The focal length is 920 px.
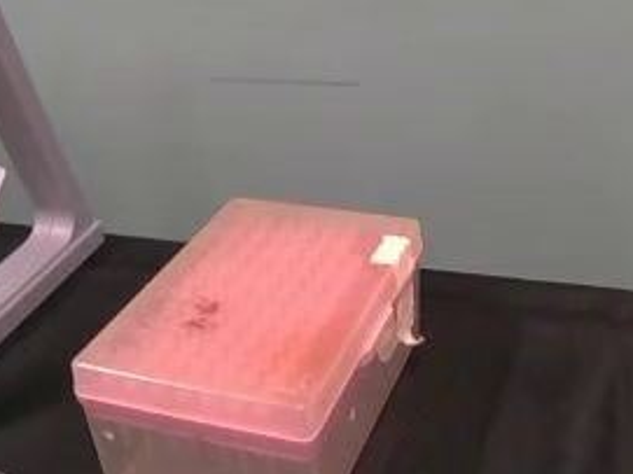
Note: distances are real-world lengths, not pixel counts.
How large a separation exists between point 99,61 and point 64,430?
465mm

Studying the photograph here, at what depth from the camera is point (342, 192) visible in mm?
745

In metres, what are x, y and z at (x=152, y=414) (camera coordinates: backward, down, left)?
(-0.290, 0.054, 0.049)

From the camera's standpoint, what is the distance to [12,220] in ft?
2.841

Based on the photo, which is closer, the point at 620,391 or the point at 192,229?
the point at 620,391

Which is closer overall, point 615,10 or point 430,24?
point 615,10

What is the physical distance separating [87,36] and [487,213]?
347mm

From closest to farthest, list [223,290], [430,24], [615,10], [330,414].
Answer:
1. [330,414]
2. [223,290]
3. [615,10]
4. [430,24]

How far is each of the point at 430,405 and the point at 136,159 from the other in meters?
0.509

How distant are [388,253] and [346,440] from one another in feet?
0.228

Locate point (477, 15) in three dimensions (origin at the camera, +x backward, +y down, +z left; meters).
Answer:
(-0.631, -0.156, -0.113)

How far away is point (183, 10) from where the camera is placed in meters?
0.706

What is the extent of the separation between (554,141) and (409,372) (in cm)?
35.2

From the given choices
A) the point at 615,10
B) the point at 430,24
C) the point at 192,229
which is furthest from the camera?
the point at 192,229

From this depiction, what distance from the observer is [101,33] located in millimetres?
740

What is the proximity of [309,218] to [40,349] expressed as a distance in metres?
0.126

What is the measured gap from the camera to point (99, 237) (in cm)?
46.0

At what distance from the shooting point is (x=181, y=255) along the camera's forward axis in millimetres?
345

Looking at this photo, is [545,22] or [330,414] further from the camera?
[545,22]

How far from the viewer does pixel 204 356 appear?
0.296 m

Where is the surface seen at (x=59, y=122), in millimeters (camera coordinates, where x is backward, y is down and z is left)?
(-800, -98, 216)

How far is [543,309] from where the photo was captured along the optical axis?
385 mm

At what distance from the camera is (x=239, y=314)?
1.032ft
